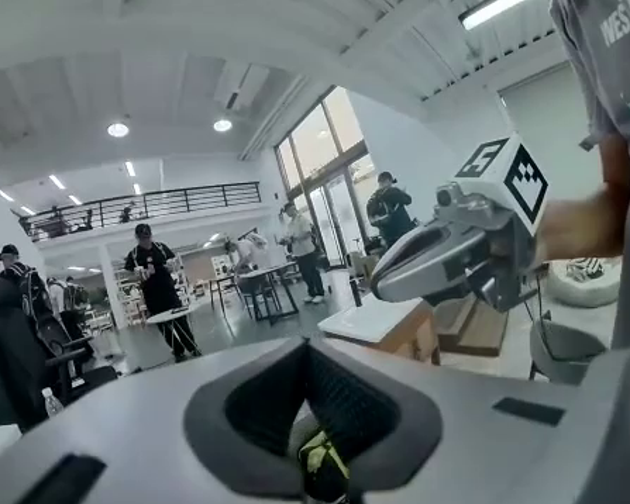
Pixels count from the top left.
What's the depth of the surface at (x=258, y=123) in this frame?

Roughly 5.591 meters

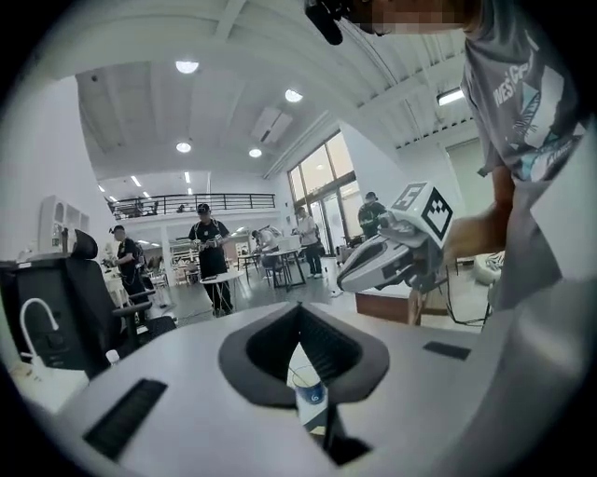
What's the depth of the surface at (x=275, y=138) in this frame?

Roughly 5.029 meters

